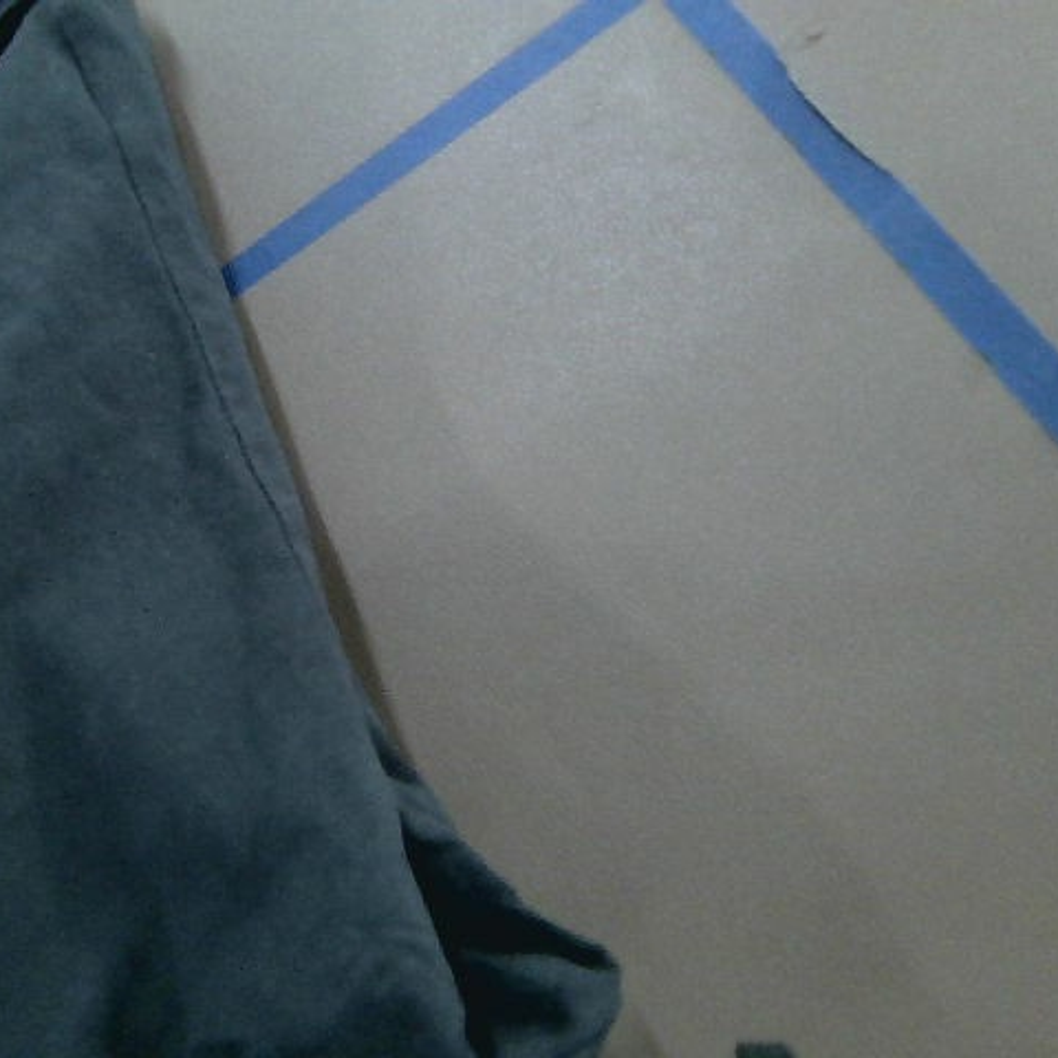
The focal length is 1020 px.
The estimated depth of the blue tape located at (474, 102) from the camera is 229 mm.
